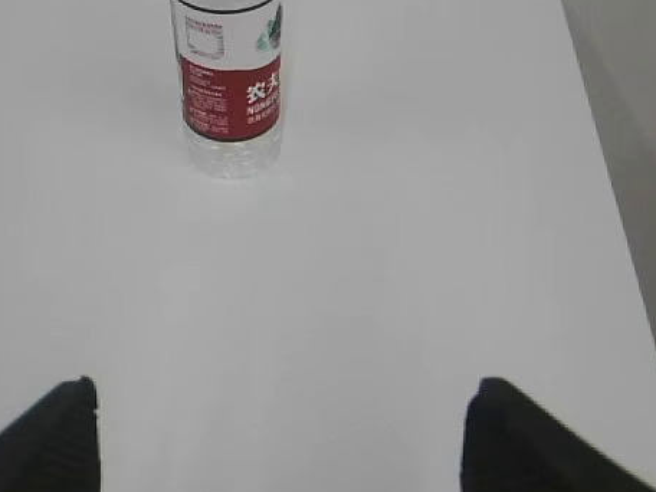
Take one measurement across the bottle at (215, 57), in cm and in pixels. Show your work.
Physical span ≈ 5.7 cm
Edge pixels: (177, 57), (279, 57)
Apparent span = 279 − 177 = 102 px
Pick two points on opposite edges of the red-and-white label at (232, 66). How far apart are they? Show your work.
Physical span ≈ 5.6 cm
Edge pixels: (179, 68), (279, 66)
Apparent span = √((279 − 179)² + (68 − 66)²) = 100 px
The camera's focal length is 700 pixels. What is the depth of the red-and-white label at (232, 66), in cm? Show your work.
Depth = focal length × physical span ÷ apparent span = 700 × 5.6 ÷ 100 = 39.2 cm
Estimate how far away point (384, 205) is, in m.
0.450
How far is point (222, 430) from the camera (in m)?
0.348
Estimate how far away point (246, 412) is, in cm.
35.5
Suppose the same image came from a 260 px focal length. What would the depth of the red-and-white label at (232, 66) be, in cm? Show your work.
Depth = focal length × physical span ÷ apparent span = 260 × 5.6 ÷ 100 = 14.6 cm
